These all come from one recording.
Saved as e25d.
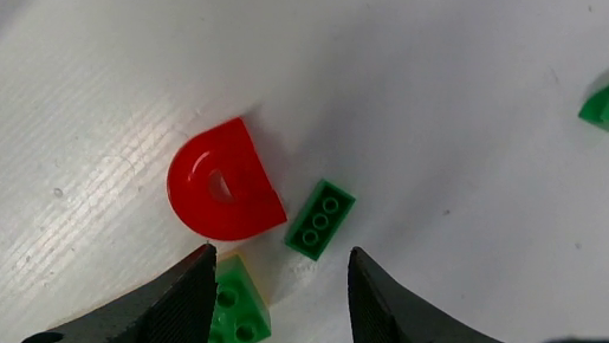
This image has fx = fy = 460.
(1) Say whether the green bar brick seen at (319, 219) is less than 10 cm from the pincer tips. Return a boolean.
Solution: True
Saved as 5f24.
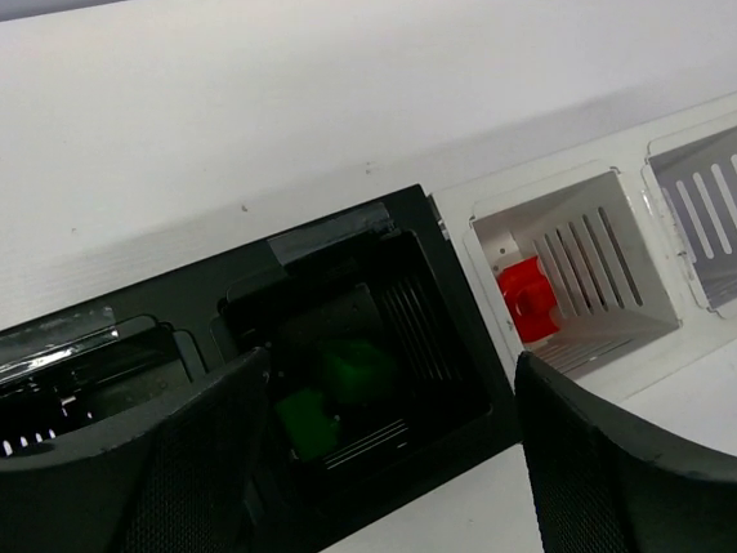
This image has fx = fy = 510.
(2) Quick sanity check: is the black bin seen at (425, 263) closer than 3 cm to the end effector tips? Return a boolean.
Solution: False
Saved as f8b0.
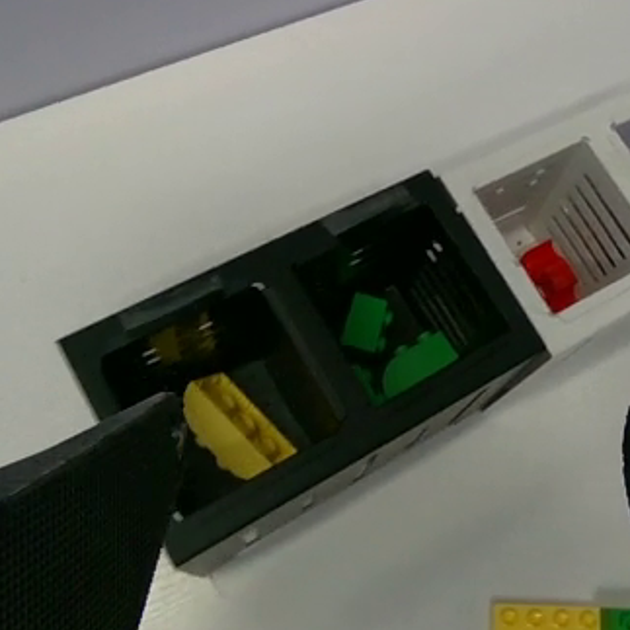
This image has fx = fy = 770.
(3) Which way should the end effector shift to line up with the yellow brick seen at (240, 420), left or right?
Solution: Left.
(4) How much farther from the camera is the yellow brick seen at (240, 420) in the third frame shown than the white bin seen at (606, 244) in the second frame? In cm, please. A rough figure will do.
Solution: 16 cm.
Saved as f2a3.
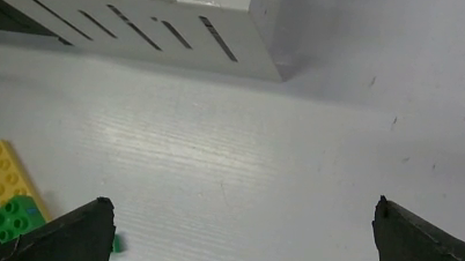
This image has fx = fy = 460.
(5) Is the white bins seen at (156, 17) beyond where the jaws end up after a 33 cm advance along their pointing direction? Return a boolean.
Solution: False
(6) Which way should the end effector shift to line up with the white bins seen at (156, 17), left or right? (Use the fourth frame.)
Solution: Left.
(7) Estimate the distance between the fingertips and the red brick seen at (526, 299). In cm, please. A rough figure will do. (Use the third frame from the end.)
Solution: 17 cm.
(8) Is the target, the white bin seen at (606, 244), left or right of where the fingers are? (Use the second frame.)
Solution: Right.
